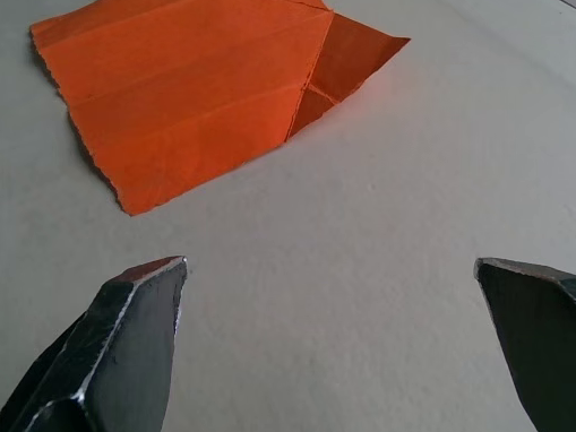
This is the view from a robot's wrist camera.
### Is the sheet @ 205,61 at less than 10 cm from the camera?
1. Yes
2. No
2

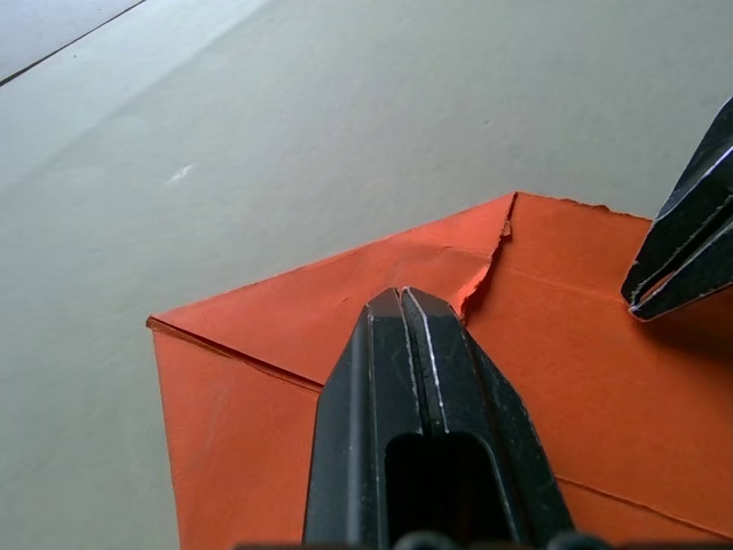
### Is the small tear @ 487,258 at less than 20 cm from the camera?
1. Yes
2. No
1

